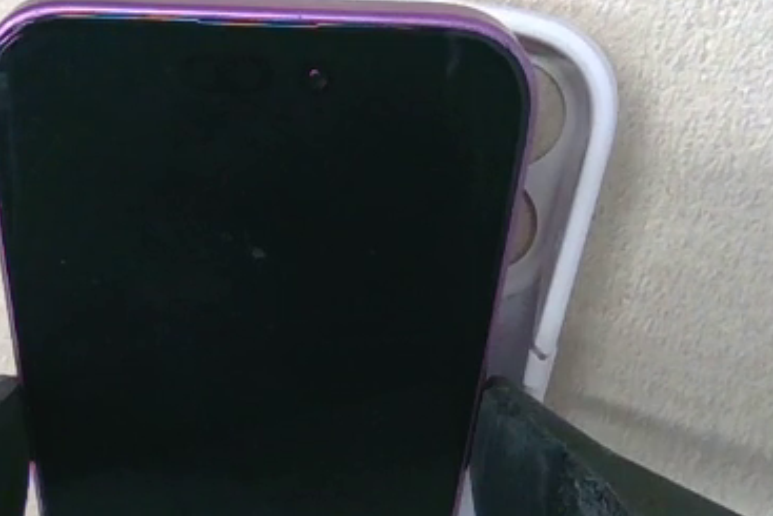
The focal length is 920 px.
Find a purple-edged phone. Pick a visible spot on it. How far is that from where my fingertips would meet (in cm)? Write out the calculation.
Where the fingertips would meet: at (253, 397), depth ≈ 15.0 cm
Purple-edged phone: at (255, 152), depth ≈ 11.8 cm
Forward = object depth - fingertip depth = 11.8 - 15.0 = -3.2 cm
Right of the fingertips ≈ 0.1 cm
Down from the fingertips ≈ -3.5 cm
Straight-line distance = √(forward² + right² + down²) = √((-3.2)² + 0.1² + (-3.5)²) = 4.7 cm
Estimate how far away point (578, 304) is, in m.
0.15
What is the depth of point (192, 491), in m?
0.15
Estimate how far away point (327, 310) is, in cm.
13.0
